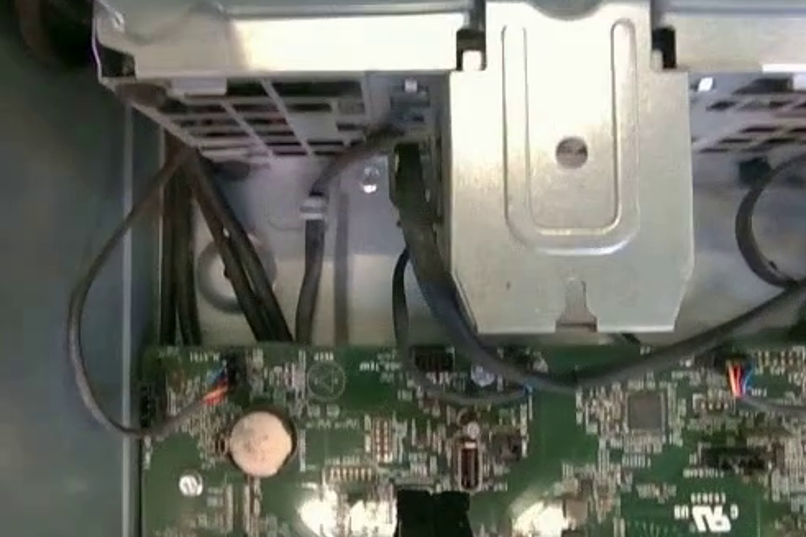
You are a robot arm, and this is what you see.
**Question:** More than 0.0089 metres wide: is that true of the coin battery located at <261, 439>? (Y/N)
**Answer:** Y

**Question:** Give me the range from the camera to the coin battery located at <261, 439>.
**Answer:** 0.203 metres

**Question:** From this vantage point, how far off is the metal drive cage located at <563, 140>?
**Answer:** 0.130 metres

